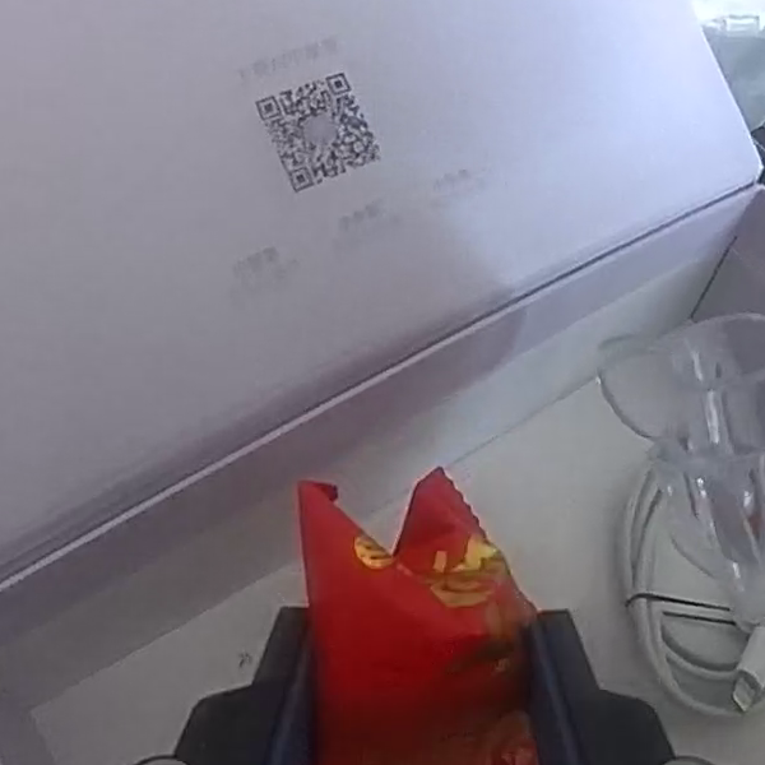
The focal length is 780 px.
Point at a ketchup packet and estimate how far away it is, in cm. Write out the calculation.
Location: (413, 631)
Opposite edges: (313, 652), (522, 652)
Size in the image = 522 - 313 = 209 px
True size: about 3.0 cm
Distance = focal length * true size / size in the image = 780 * 3.0 / 209 = 11.2 cm
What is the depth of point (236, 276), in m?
0.132
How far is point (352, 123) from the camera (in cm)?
13.9
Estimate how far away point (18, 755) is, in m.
0.130
